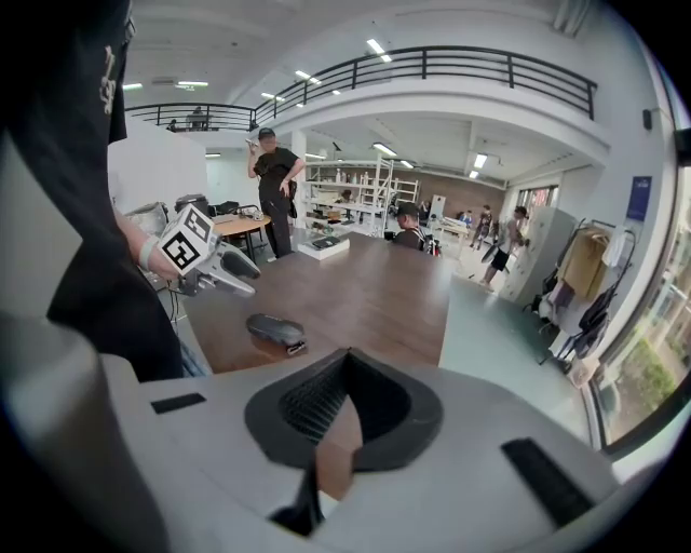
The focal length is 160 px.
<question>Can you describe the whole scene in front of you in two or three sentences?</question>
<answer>I'm facing a brown table in a large white indoor space, with a dark elongated case lying on it and someone at the left holding a gripper over it. Several people are further back, one of them standing in black clothes and a cap, near white shelving. A railed upper level runs overhead, and clothes hang on a rack by the windows on the right.</answer>
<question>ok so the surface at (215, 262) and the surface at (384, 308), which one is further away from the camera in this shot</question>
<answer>the surface at (384, 308)</answer>
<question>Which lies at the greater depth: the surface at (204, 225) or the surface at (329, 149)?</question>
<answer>the surface at (329, 149)</answer>
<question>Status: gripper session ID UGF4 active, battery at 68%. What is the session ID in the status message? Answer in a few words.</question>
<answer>UGF4</answer>
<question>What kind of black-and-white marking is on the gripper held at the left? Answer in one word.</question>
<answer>Fiducial</answer>
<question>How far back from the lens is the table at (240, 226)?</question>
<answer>147.5 centimetres</answer>
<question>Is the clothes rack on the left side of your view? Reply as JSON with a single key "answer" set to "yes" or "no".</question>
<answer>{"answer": "no"}</answer>
